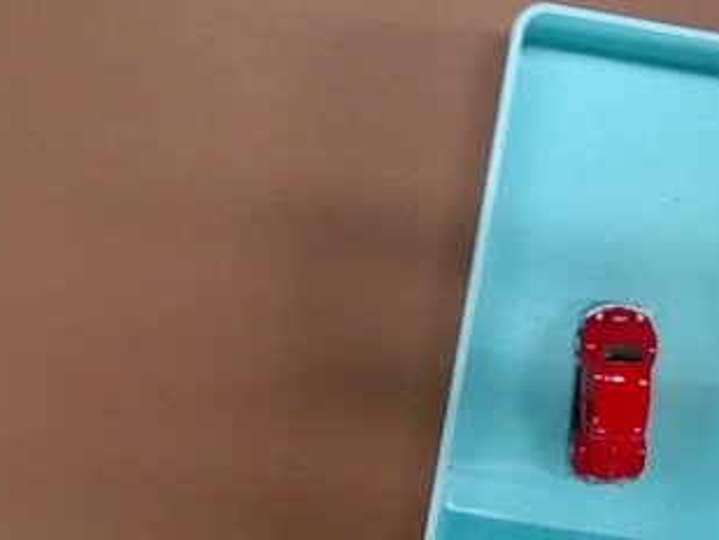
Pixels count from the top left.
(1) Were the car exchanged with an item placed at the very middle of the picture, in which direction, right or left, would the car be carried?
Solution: Left.
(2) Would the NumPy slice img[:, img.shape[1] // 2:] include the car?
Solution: Yes.
